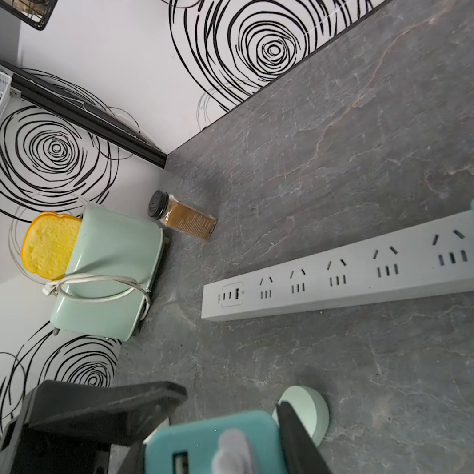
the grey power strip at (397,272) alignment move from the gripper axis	right: 13.9 cm and down: 4.7 cm
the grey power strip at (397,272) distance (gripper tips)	19.8 cm
